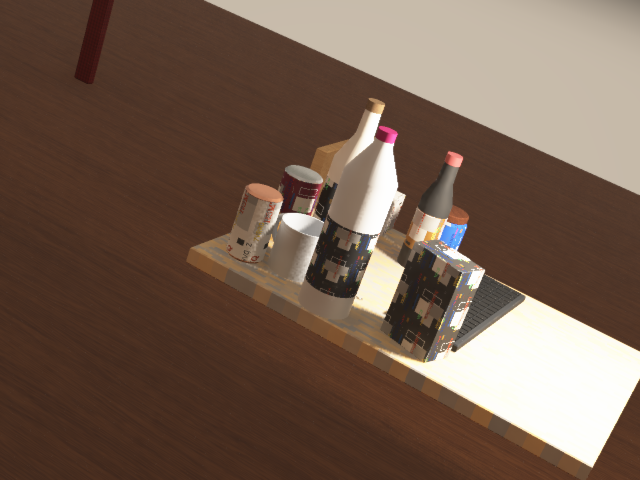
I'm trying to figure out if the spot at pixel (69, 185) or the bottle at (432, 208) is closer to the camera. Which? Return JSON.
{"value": "bottle at (432, 208)"}
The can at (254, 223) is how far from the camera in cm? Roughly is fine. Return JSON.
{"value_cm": 170}
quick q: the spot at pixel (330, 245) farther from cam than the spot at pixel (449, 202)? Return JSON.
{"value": false}
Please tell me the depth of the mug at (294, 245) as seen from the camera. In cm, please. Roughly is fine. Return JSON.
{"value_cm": 171}
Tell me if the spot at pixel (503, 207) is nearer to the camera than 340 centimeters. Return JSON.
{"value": false}
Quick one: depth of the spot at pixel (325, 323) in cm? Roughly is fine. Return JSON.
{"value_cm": 163}
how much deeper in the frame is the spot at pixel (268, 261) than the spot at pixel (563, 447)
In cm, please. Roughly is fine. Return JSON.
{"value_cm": 25}
